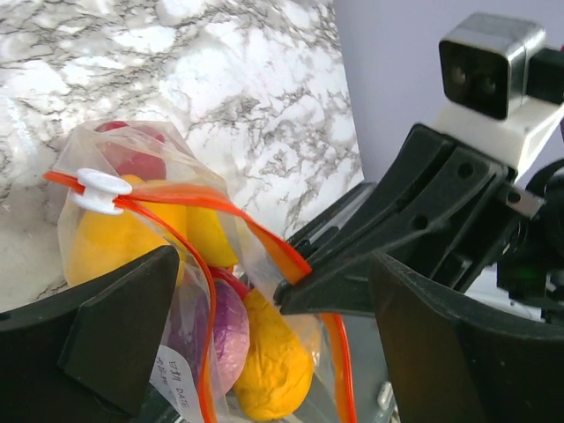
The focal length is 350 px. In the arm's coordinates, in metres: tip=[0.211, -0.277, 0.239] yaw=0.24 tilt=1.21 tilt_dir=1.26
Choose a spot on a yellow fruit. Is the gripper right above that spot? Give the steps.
Yellow fruit: pixel (124, 231)
Going straight down, the gripper lands at: (56, 248)
Error right in the image: about 0.000 m
Error up in the image: about 0.012 m
Image right, in the arm's axes = (cos(yaw), sin(yaw)) = (cos(0.24), sin(0.24)) = (0.971, 0.238)
Image up, in the arm's axes = (-sin(yaw), cos(yaw)) = (-0.238, 0.971)
Move = error right * image right + error up * image up = 0.000 * (0.971, 0.238) + 0.012 * (-0.238, 0.971) = (-0.003, 0.012) m
Target = tip + move = (0.211, -0.277) + (-0.003, 0.012) = (0.208, -0.265) m
Distance to move = sqrt((-0.003)^2 + 0.012^2) = 0.012 m
Lined up (within 0.02 m)? 0.012 < 0.02, so yes
